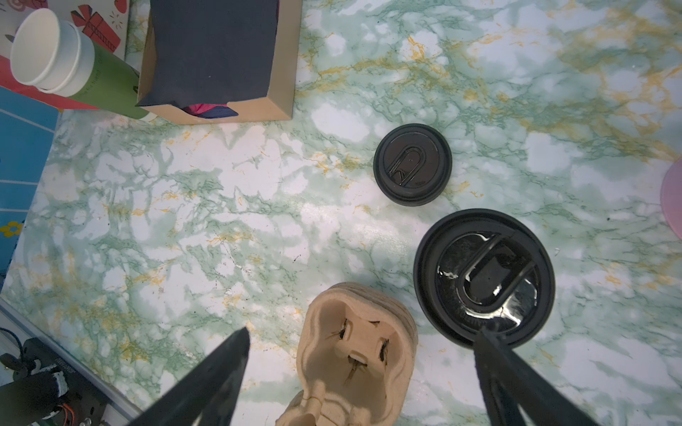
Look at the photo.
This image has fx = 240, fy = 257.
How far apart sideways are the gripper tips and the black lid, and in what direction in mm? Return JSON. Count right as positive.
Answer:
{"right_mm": 80}
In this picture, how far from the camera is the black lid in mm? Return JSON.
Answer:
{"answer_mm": 149}
